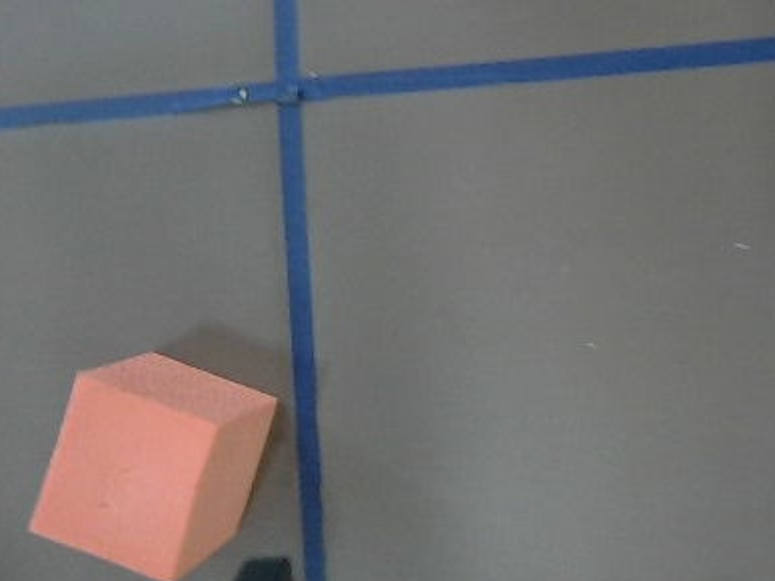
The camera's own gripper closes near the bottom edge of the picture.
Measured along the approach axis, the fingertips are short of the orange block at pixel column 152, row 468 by 0.17m.
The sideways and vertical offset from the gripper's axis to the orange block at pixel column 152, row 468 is 0.14m left and 0.04m down.
